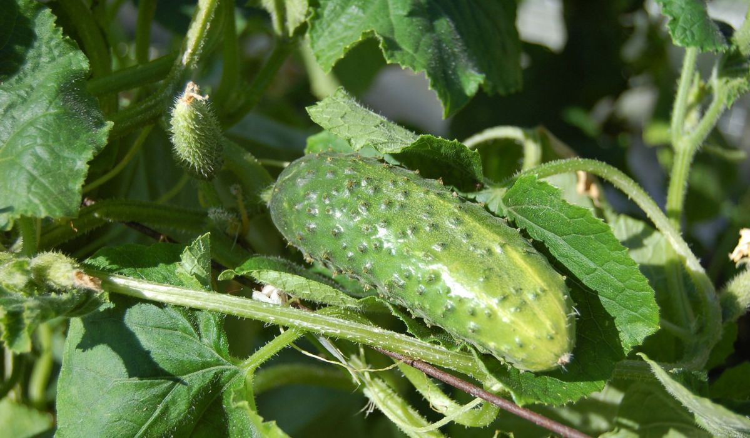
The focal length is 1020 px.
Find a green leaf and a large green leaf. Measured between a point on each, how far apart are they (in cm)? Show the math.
Green leaf: pixel (587, 255), depth ≈ 30.9 cm
Large green leaf: pixel (393, 141), depth ≈ 32.7 cm
Offset in the image plane ≈ 6.8 cm
Depth offset = 32.7 − 30.9 = 1.8 cm
Total distance = √(offset in the image plane² + depth offset²) = √(6.8² + 1.8²) = 7.0 cm
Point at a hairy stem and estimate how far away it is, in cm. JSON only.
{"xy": [289, 319], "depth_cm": 31.0}
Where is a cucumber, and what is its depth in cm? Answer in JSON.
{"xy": [429, 254], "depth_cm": 29.9}
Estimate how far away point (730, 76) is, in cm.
36.0
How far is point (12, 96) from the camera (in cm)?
30.7
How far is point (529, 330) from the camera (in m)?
0.283
